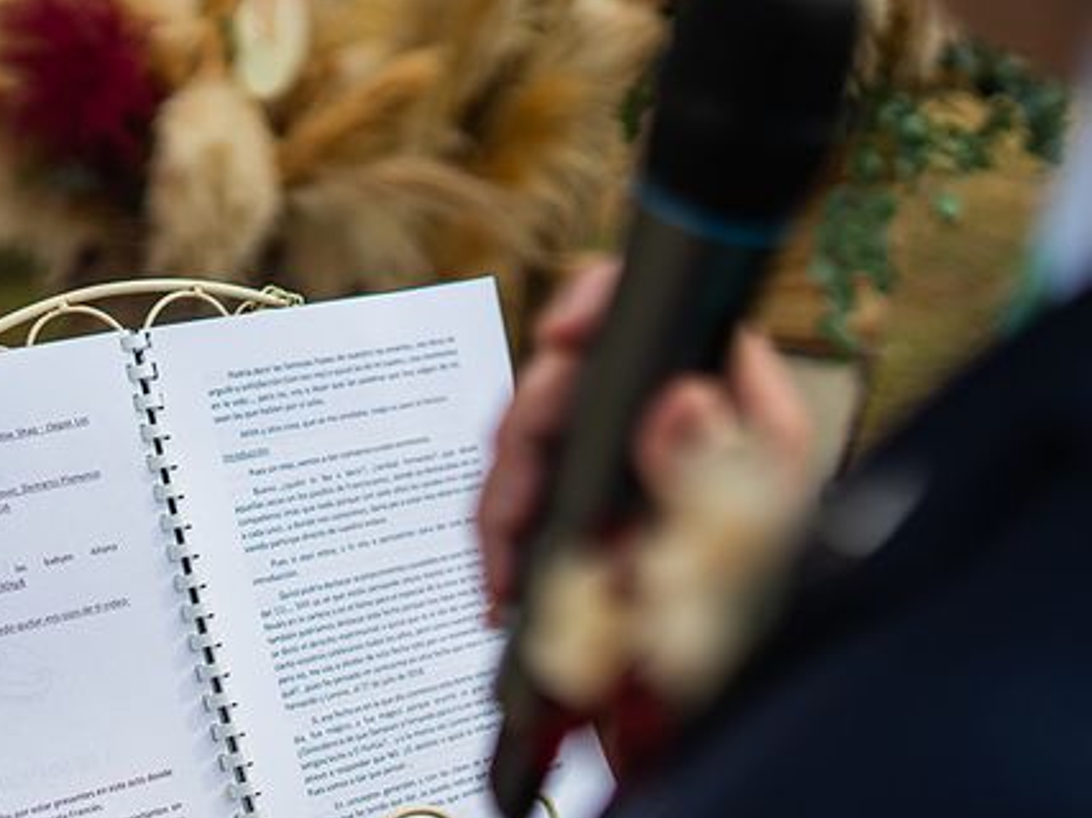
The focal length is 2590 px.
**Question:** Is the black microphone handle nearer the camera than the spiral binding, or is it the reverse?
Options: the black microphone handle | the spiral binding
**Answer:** the black microphone handle

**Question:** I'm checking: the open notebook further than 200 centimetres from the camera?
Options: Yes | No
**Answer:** No

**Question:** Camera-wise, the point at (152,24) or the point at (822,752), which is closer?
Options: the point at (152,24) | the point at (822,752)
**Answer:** the point at (822,752)

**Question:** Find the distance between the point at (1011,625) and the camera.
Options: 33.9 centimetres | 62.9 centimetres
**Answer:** 62.9 centimetres

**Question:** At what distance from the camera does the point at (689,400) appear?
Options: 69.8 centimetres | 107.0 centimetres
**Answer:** 69.8 centimetres

